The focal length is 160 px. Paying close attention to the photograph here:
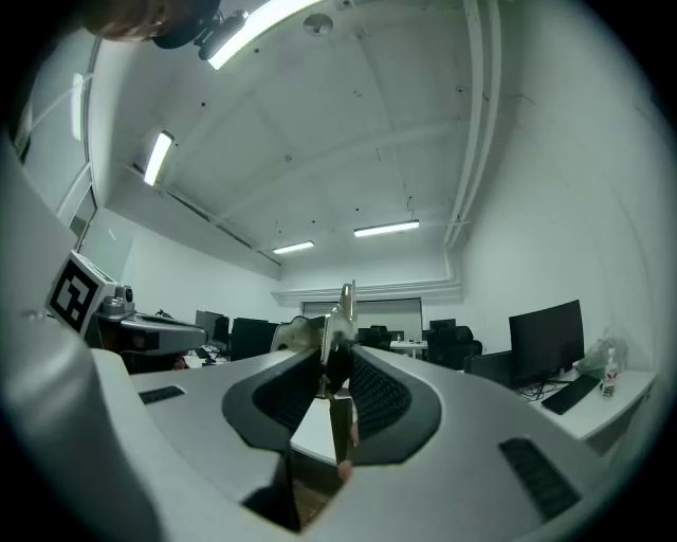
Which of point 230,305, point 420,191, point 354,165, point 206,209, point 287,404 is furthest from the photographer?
point 230,305

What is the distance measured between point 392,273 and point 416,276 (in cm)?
57.2

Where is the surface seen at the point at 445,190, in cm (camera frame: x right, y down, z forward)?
(196.5, -144.2, 244.8)

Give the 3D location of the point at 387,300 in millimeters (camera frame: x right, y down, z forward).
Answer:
(1292, 859, 4119)

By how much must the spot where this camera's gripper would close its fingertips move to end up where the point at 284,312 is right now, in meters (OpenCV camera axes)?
(-1.842, 1.441, 4.941)

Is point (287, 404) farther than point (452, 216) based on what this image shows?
No

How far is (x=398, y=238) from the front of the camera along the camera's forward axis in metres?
3.98

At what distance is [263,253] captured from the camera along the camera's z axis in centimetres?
495.1

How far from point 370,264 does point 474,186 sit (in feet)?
9.58

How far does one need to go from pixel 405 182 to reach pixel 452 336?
244.3 cm

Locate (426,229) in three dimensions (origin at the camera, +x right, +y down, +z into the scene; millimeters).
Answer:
(2072, -923, 3446)

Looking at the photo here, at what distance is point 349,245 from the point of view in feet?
14.66

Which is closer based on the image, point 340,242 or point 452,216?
point 452,216

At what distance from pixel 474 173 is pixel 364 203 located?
1995 mm

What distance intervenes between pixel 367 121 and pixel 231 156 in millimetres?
2119

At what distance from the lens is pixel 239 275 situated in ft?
13.10

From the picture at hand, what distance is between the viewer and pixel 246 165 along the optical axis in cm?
215.9

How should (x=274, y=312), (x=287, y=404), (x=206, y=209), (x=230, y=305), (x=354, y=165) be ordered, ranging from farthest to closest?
(x=274, y=312) → (x=230, y=305) → (x=206, y=209) → (x=354, y=165) → (x=287, y=404)

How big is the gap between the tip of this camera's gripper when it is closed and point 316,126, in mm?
2470

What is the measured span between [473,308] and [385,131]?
348.7cm

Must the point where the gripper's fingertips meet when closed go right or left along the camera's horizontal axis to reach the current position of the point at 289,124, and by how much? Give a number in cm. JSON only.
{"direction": "left", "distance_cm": 64.7}

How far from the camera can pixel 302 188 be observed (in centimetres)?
272.2

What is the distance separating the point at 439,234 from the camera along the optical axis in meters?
3.54

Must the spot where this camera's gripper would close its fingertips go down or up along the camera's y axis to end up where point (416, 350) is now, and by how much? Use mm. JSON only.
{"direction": "down", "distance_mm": 1748}

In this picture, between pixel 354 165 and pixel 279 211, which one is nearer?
pixel 354 165

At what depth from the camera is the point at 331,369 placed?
95mm

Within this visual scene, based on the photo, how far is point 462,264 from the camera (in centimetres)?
313.7
